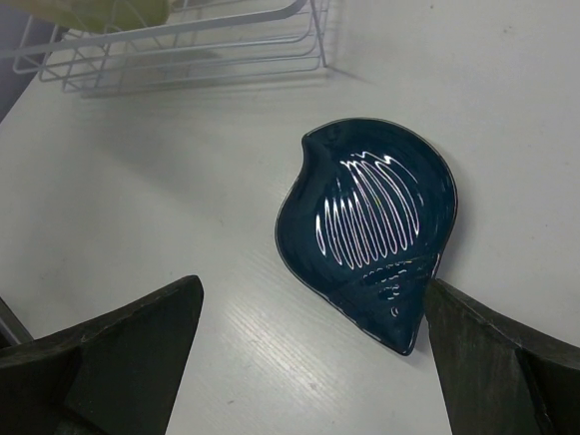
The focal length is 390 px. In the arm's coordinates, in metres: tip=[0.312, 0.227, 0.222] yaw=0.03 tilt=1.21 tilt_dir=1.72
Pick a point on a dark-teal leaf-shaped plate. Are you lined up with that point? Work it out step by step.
Dark-teal leaf-shaped plate: at (367, 229)
Going straight down, the gripper lands at: (389, 326)
Offset right in the image ≈ -0.015 m
Offset up in the image ≈ 0.080 m
Image right, in the arm's axes = (cos(yaw), sin(yaw)) = (cos(0.03), sin(0.03)) = (1.000, 0.030)
Image up, in the arm's axes = (-sin(yaw), cos(yaw)) = (-0.030, 1.000)
Move = offset right × image right + offset up × image up = -0.015 × (1.000, 0.030) + 0.080 × (-0.030, 1.000) = (-0.017, 0.080) m
Goal = tip + move = (0.312, 0.227) + (-0.017, 0.080) = (0.295, 0.307) m
Distance to move = √((-0.017)² + 0.080²) = 0.082 m
Lined up (within 0.02 m)? 0.082 ≥ 0.02, so no
